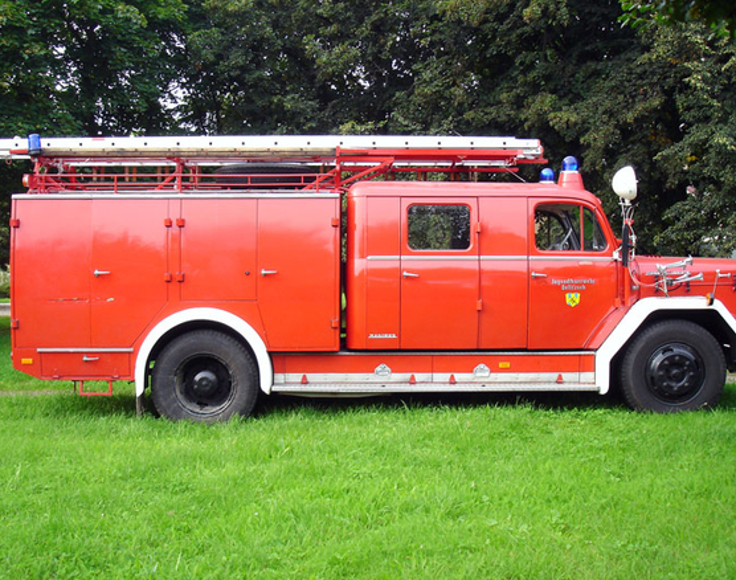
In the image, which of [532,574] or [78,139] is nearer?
[532,574]

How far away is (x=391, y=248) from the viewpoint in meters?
7.01

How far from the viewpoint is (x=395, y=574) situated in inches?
142

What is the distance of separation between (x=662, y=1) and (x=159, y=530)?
538 centimetres

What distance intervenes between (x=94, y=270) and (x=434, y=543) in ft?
15.5

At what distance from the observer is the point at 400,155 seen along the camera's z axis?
7255mm

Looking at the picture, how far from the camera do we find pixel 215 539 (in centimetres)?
401

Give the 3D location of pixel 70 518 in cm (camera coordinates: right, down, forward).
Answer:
(-203, 156, 431)

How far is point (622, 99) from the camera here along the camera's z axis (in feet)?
43.4

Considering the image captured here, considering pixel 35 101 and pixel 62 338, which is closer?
pixel 62 338

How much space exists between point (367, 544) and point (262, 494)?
3.68 ft

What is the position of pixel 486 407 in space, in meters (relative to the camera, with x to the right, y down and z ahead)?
(1.34, 1.32, 7.21)

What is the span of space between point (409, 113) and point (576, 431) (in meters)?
10.8

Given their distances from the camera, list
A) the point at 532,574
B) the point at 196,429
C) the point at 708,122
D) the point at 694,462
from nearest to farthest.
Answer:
the point at 532,574 → the point at 694,462 → the point at 196,429 → the point at 708,122

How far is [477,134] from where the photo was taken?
1534 centimetres

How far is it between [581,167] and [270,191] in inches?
379

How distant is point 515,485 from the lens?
4889mm

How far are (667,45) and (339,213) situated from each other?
28.5 ft

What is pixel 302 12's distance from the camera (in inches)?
662

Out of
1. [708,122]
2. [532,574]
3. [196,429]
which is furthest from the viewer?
[708,122]

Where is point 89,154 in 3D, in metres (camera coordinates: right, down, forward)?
(-3.08, -1.50, 7.06)

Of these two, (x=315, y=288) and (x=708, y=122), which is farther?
(x=708, y=122)

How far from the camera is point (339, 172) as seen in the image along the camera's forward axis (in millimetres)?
7315
